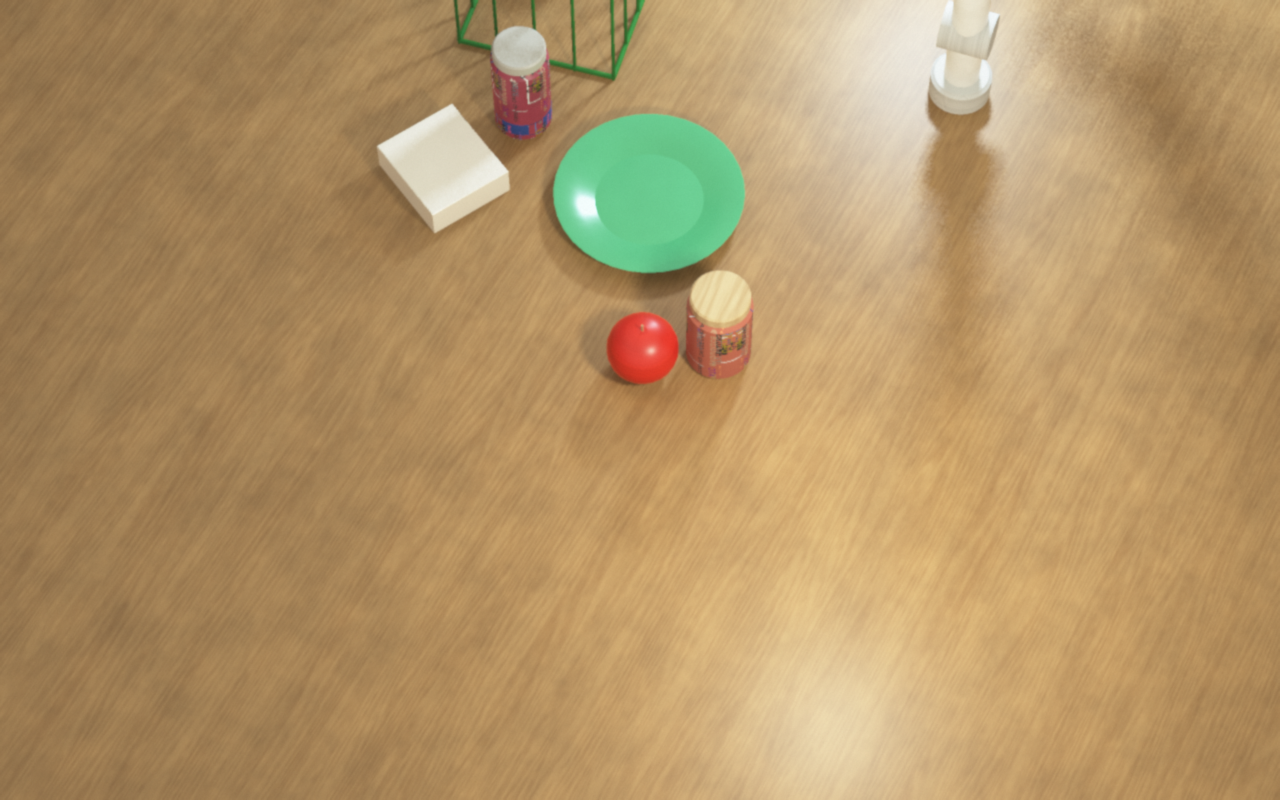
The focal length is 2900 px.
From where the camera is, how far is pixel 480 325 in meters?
3.097

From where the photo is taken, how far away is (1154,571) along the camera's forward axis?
2.945 metres

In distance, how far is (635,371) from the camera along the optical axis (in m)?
3.013

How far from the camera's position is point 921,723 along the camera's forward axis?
286.2cm

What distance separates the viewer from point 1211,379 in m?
3.058

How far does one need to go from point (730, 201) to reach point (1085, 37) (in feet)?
1.535

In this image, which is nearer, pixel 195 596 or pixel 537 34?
pixel 195 596

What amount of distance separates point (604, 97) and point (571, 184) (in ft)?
0.434

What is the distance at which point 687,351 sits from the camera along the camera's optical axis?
3054mm

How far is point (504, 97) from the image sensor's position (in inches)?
124.06

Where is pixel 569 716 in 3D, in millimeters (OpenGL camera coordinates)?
(-70, -313, -2868)

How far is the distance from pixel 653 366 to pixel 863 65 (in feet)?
1.605

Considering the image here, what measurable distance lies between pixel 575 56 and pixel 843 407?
524mm

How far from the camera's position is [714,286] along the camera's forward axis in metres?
2.982

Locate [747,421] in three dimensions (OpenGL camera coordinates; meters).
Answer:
(0.113, -0.023, -3.036)

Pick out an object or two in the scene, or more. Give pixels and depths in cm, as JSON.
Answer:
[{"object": "jar", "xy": [719, 324], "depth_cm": 296.6}]

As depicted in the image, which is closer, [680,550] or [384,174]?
[680,550]
